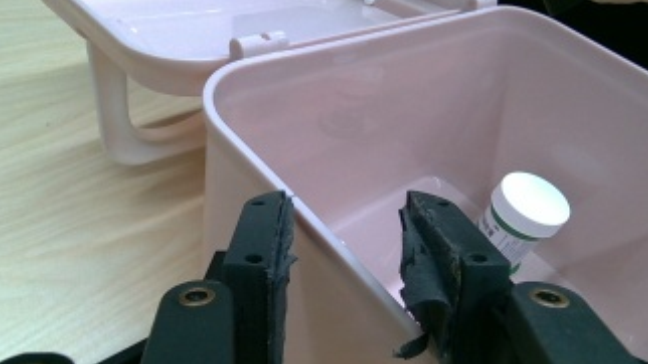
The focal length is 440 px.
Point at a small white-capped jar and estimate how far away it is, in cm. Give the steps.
Pixel: (528, 212)
Endpoints: (495, 188), (542, 238)
Size in pixels = sqrt((542 - 495)^2 + (238 - 188)^2) = 69 px
True size: about 3.7 cm
Distance from the camera = focal length * true size / size in pixels = 440 * 3.7 / 69 = 23.6 cm
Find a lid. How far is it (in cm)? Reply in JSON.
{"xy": [153, 11], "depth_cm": 24.3}
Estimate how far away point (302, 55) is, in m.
0.163
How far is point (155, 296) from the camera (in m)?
0.216
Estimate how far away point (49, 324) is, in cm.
19.6
